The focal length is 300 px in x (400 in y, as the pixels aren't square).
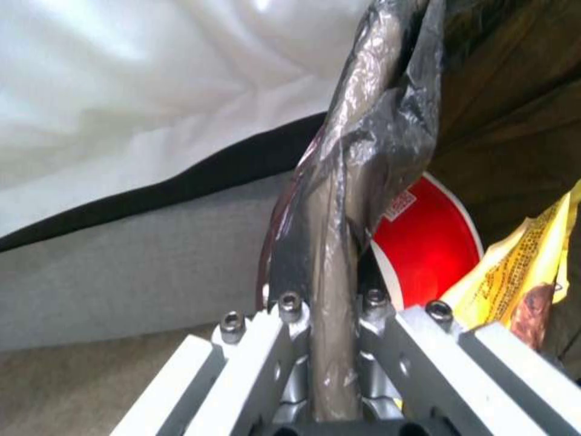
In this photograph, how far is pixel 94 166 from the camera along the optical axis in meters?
0.205

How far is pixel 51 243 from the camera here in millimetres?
286

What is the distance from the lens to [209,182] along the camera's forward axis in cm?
29.2

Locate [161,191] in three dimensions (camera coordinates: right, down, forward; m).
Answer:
(-0.121, -0.021, 0.276)

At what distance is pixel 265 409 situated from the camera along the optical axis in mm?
81

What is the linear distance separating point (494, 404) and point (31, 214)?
27.4cm

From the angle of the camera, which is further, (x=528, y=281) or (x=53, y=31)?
(x=528, y=281)

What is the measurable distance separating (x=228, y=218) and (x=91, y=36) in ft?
0.635

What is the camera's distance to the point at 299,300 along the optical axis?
0.334 ft

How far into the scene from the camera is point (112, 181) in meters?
0.219

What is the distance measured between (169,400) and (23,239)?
281 mm

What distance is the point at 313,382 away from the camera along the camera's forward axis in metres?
0.093

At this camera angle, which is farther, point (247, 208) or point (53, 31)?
point (247, 208)

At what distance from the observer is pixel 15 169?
0.182 meters

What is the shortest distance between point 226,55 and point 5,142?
0.130 m

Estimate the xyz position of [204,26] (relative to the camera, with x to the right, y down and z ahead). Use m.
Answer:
(-0.047, -0.081, 0.161)

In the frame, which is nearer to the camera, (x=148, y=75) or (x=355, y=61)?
(x=355, y=61)

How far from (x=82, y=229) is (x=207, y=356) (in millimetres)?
269

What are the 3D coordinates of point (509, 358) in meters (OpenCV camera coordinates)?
(0.057, 0.027, 0.075)

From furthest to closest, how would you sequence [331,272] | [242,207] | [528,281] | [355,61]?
[242,207] > [528,281] > [355,61] > [331,272]

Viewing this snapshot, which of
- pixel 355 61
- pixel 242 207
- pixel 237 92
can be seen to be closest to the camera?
pixel 355 61

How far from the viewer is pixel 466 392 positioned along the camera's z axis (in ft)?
0.217

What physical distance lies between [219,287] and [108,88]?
26.1cm
